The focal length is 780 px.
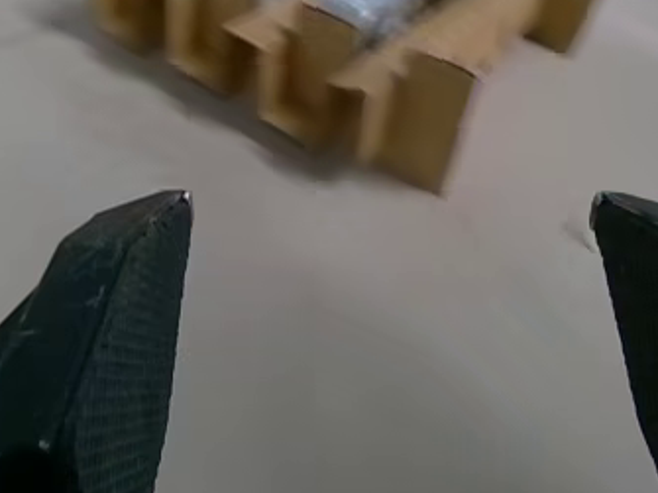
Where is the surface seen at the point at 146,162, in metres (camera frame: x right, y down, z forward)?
(-0.060, -0.028, 0.254)

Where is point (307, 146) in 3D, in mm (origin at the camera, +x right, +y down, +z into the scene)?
(-8, -35, 270)

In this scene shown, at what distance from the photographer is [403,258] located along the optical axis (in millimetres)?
241

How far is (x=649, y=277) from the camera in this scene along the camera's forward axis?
9.0 cm

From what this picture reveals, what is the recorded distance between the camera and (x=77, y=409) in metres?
0.06

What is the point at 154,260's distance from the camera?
8.6cm

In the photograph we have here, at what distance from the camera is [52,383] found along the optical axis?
0.06 metres

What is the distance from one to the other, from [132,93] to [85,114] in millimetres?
21

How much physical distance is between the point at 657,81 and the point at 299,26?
182 millimetres

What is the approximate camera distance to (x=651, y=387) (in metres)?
0.09

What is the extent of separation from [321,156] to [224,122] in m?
0.04

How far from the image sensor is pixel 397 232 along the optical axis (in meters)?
0.25

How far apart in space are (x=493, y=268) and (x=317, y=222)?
0.186 feet

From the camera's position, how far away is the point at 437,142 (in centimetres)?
25.5

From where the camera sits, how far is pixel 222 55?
274mm

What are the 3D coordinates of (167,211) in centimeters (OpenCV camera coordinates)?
(-1.9, -0.4, 9.3)
